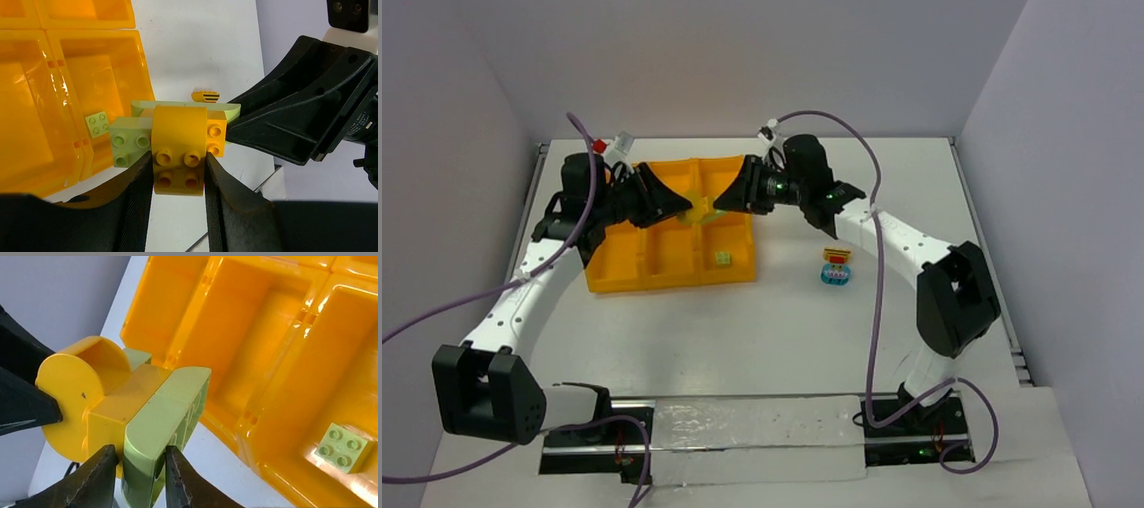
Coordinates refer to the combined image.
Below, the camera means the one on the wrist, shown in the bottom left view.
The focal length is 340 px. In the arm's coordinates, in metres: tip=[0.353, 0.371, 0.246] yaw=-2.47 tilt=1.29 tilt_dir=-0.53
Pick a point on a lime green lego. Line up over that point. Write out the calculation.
Lime green lego: at (162, 424)
Where the gripper would land: (343, 468)
Error right in the image ≈ 0.012 m (measured in the arm's xy plane; from this camera angle, the point appears left of the landing spot)
Error up in the image ≈ 0.011 m
Image right, in the arm's axes = (cos(yaw), sin(yaw)) = (cos(-2.47), sin(-2.47)) = (-0.783, -0.622)
Image up, in the arm's axes = (-sin(yaw), cos(yaw)) = (0.622, -0.783)
Move = error right × image right + error up × image up = 0.012 × (-0.783, -0.622) + 0.011 × (0.622, -0.783) = (-0.003, -0.016) m
Target = tip + move = (0.353, 0.371) + (-0.003, -0.016) = (0.350, 0.355) m
Length of the move = √((-0.003)² + (-0.016)²) = 0.016 m
Lined up before moving (within 0.02 m)? 0.016 < 0.02, so yes
